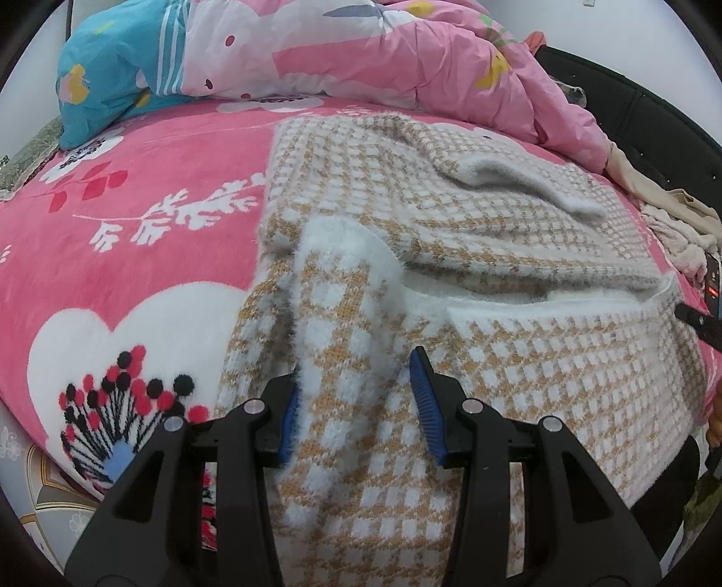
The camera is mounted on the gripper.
estimated depth of point (232,272) (centimetres): 14.4
point (407,291) z distance from camera (centimetres): 12.8
distance camera to point (276,314) (centimetres): 10.4
real distance point (276,314) to point (221,144) (centimetres): 26.1
